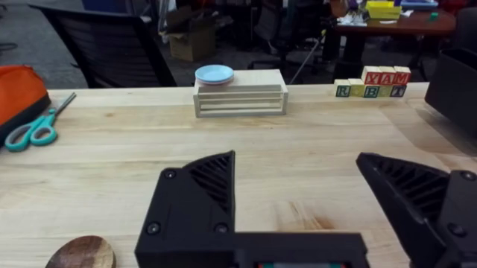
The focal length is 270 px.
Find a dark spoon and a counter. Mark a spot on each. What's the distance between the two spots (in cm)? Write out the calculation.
Dark spoon: at (80, 252), depth ≈ 30.1 cm
Counter: at (313, 149), depth ≈ 46.5 cm
Offset across the image ≈ 32.3 cm
Depth offset = 46.5 - 30.1 = 16.4 cm
Distance = √(offset across the image² + depth offset²) = √(32.3² + 16.4²) = 36.2 cm
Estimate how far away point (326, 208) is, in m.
0.364
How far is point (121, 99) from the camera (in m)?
0.617
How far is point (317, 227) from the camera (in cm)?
34.1
